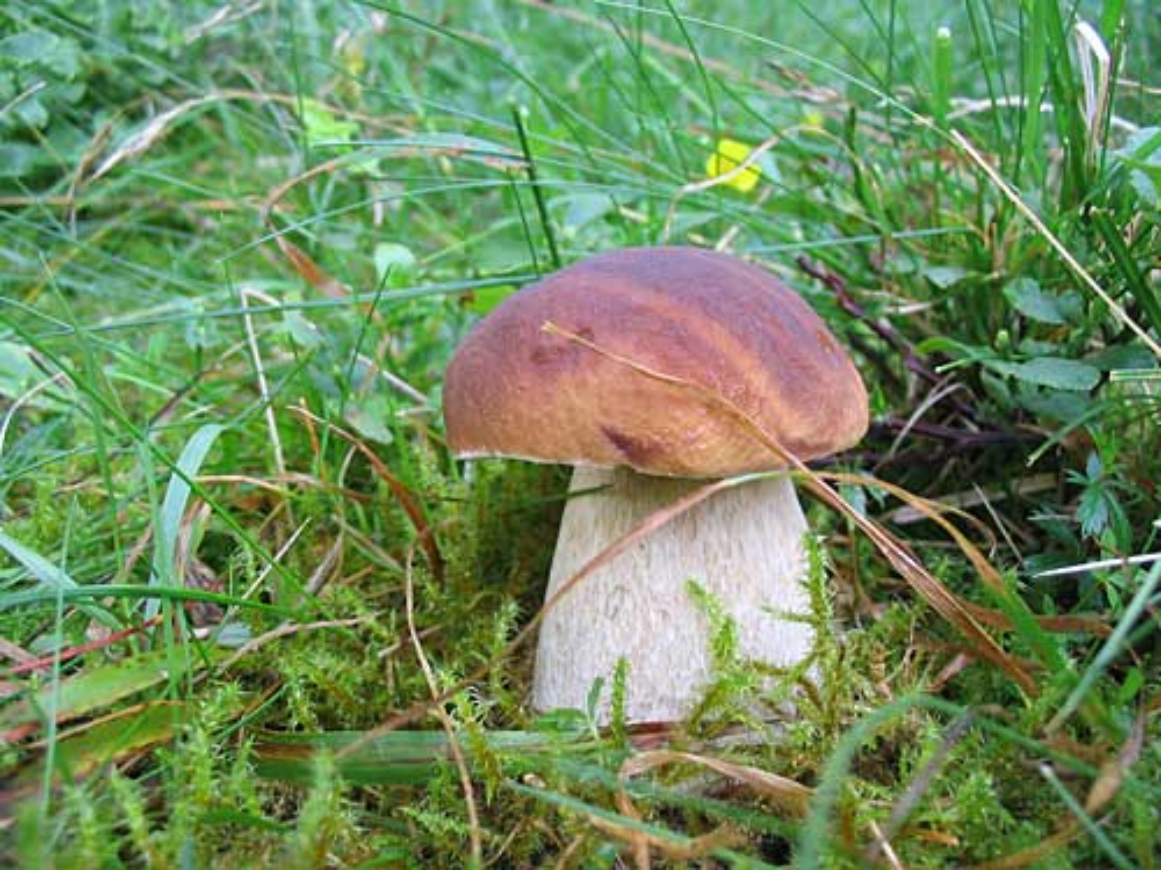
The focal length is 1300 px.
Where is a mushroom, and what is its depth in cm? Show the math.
Location: (662, 458)
Edges: (644, 249), (676, 718)
Span in pixels = sqrt((676 - 644)^2 + (718 - 249)^2) = 470 px
Actual span: about 11.1 cm
Distance = focal length * actual span / span in pixels = 1300 * 11.1 / 470 = 30.7 cm
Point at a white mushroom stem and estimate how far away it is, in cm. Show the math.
Location: (658, 595)
Edges: (537, 657), (804, 520)
Span in pixels = sqrt((804 - 537)^2 + (657 - 520)^2) = 300 px
Actual span: about 7.6 cm
Distance = focal length * actual span / span in pixels = 1300 * 7.6 / 300 = 32.9 cm
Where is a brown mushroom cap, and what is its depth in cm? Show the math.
Location: (672, 342)
Edges: (449, 370), (853, 370)
Span in pixels = 853 - 449 = 404 px
Actual span: about 9.2 cm
Distance = focal length * actual span / span in pixels = 1300 * 9.2 / 404 = 29.6 cm
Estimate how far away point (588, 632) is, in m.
0.327
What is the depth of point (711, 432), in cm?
28.6
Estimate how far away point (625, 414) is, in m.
0.288
